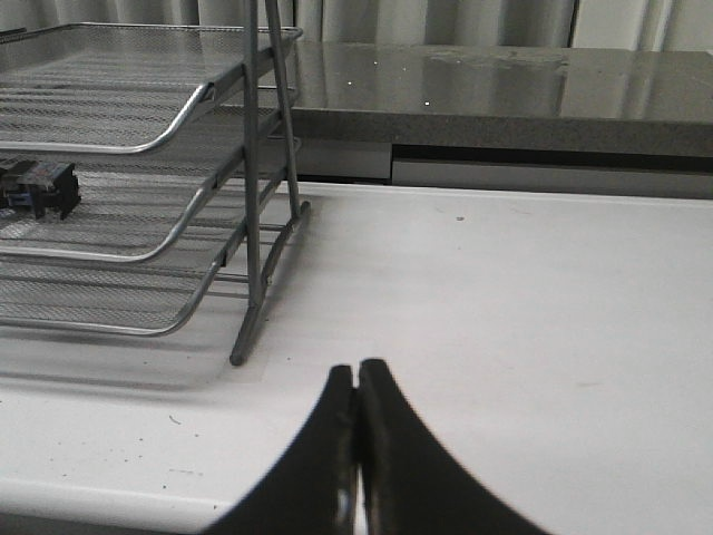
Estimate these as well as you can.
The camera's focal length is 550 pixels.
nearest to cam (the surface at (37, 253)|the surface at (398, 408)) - The surface at (398, 408).
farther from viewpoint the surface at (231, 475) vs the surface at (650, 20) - The surface at (650, 20).
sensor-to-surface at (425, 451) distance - 3.1in.
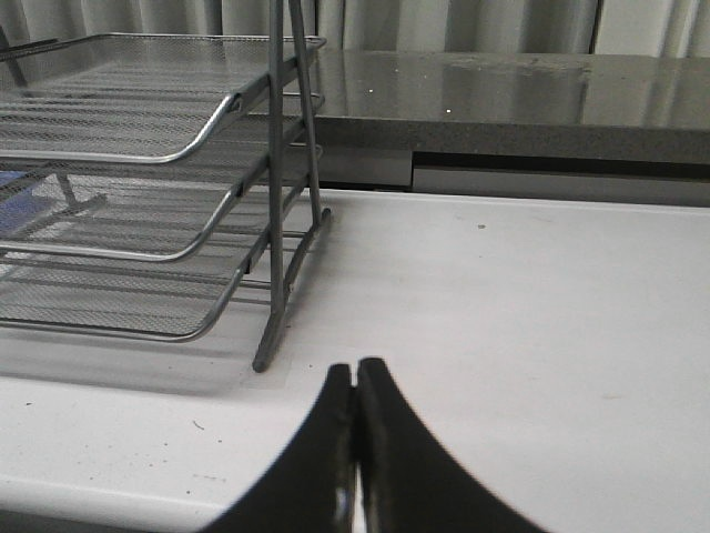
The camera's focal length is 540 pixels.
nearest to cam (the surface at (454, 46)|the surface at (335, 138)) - The surface at (335, 138).
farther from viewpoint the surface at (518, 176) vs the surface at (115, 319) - The surface at (518, 176).
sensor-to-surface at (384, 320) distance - 17.8in.
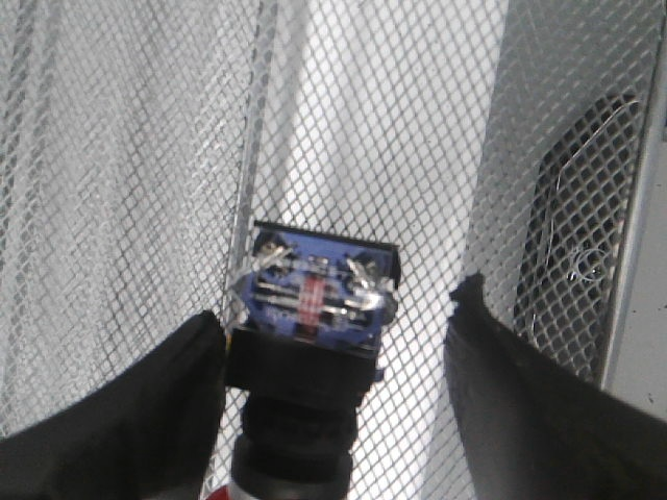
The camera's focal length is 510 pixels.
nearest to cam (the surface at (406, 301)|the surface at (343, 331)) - The surface at (343, 331).
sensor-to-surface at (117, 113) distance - 9.3in.
